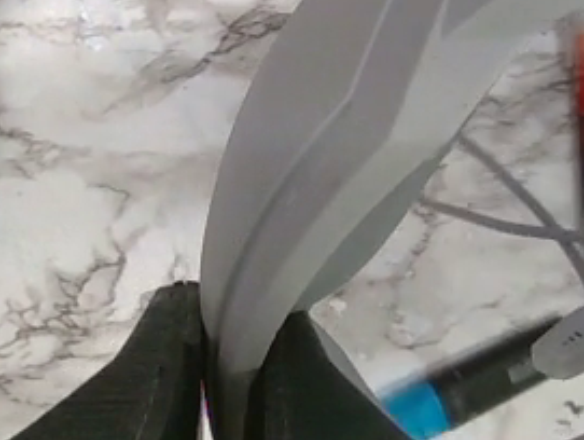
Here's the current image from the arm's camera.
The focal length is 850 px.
Can you tell how far the spot at pixel x=496, y=126 is from the camera? (Unit: metres)
Answer: 0.383 meters
For this image, is the camera closer to the spot at pixel x=330, y=436 or not, when compared with the spot at pixel x=18, y=311? Answer yes or no.
Answer: yes
Estimate the distance from the camera to the spot at pixel x=376, y=283. (Unit: metres)
Answer: 0.391 meters
Any idea how far the spot at pixel x=376, y=283 is from the spot at pixel x=496, y=126? (Unit: metres)
Answer: 0.090 meters
